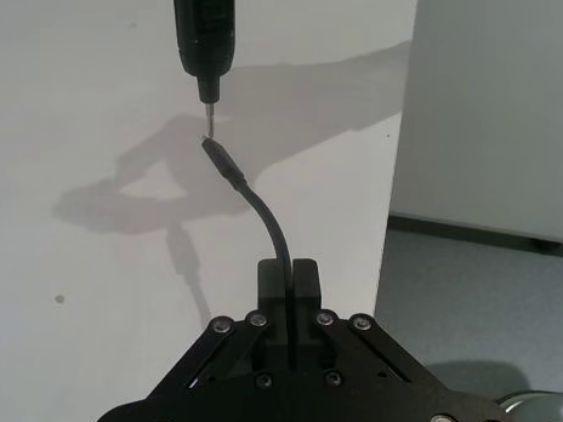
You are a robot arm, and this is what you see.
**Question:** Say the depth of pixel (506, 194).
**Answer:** 1278mm

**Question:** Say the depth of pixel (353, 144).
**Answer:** 345mm

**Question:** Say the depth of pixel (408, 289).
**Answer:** 1366mm

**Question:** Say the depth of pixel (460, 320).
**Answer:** 1306mm

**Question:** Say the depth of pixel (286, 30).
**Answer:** 440mm

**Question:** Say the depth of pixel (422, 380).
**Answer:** 131mm

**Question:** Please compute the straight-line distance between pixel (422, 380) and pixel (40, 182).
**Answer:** 309mm

